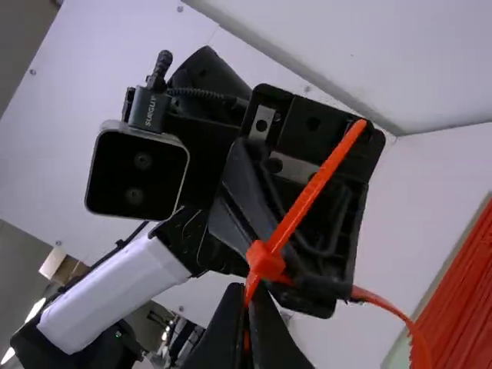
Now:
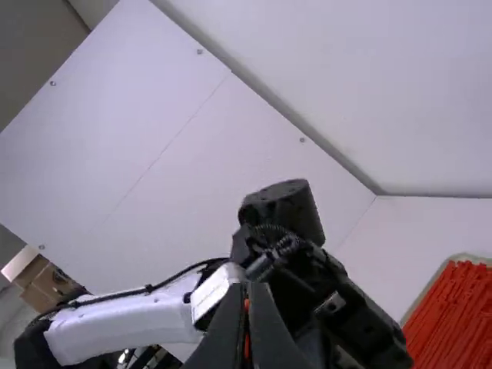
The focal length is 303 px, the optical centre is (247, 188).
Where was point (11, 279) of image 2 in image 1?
[49, 277]
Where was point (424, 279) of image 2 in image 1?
[465, 218]
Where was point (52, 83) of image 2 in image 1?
[32, 72]
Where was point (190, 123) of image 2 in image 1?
hidden
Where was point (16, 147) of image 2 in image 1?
[11, 146]
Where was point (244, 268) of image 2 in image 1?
moved
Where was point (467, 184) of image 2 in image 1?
out of view
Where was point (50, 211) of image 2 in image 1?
[58, 205]
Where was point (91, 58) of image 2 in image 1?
[66, 36]
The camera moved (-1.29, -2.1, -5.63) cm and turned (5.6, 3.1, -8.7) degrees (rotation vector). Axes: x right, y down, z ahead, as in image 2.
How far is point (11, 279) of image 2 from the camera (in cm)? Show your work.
In image 1: (49, 277)
Lens distortion: small
Without the rotation = (49, 277) rotated by (-5.6, -3.1, 8.7) degrees = (4, 279)
Disparity in x = 4 - 11 = -7 px, too small to triangulate
Depth by eye ≈ 270.5 cm
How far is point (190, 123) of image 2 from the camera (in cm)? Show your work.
In image 1: hidden, so can't triangulate
Depth by eye ≈ 90.6 cm
